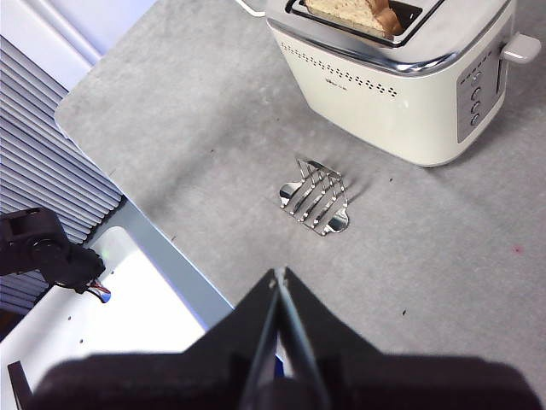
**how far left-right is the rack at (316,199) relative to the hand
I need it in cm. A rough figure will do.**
Right by 5 centimetres.

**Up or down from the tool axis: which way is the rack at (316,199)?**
Down.

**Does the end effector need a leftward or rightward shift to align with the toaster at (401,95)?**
Right.

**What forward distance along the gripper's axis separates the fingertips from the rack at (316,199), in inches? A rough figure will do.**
15 inches.

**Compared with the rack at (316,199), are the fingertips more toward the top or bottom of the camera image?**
Bottom.

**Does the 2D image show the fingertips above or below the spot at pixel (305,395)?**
Above.

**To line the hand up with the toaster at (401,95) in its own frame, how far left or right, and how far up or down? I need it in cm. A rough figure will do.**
Right by 11 centimetres; up by 4 centimetres.

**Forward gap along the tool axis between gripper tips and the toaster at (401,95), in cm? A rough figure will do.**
27 centimetres.

